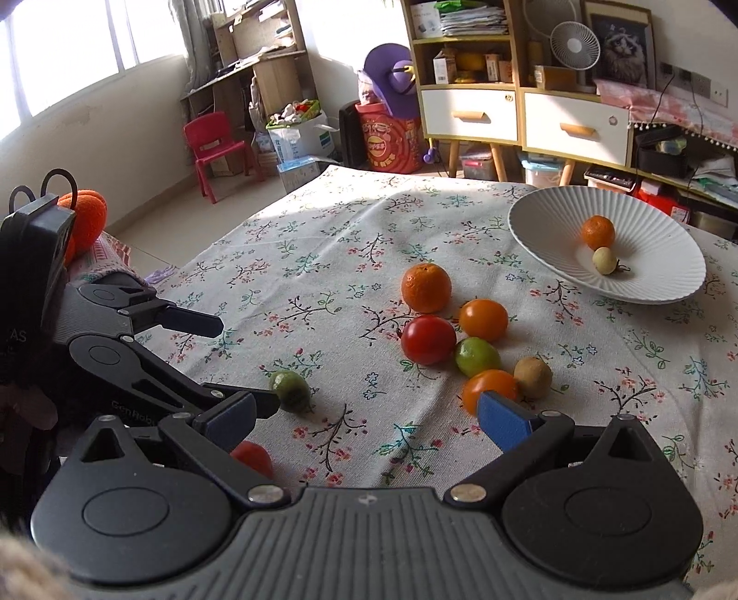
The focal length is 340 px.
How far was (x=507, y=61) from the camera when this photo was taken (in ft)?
2.997

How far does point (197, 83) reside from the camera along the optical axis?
180.5 cm

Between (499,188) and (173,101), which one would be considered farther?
(173,101)

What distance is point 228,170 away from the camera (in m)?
2.081

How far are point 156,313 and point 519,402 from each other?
0.263 meters

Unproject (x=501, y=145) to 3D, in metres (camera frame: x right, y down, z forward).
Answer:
(0.487, -0.607, 1.061)

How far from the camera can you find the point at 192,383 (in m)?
0.160

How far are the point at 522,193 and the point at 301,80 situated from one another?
1807 millimetres

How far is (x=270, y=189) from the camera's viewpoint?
1.660 meters

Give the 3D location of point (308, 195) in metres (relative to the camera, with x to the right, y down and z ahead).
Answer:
(-0.095, -0.197, 0.542)

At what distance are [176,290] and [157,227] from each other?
1692 millimetres

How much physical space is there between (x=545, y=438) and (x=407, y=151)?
1504 mm

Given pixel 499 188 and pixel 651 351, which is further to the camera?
pixel 499 188

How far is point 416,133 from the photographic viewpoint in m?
1.357

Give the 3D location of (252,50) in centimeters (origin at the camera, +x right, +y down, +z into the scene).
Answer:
(-75.4, -174.8, 168.9)

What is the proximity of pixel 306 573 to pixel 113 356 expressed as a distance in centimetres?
16.1

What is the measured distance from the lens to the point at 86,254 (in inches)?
18.41

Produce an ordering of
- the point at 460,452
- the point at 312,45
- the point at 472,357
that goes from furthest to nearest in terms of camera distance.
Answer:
the point at 312,45, the point at 472,357, the point at 460,452

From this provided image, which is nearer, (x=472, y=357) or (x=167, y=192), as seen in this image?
(x=472, y=357)

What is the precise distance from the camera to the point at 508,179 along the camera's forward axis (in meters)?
1.186

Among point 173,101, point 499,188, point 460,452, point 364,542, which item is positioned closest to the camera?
point 364,542

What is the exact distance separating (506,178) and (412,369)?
1.183m

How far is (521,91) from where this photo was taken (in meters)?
0.859
